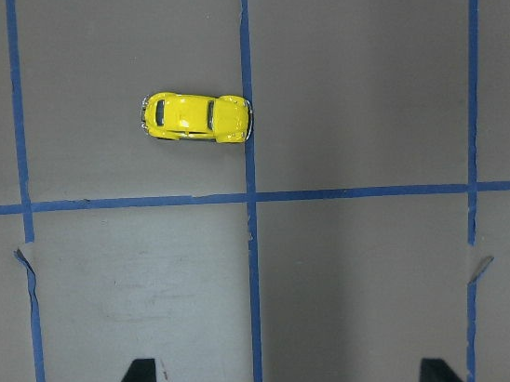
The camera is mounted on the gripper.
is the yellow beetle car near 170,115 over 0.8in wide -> yep
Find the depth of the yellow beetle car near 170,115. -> 42.4cm
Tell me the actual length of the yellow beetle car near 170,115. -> 11.2cm
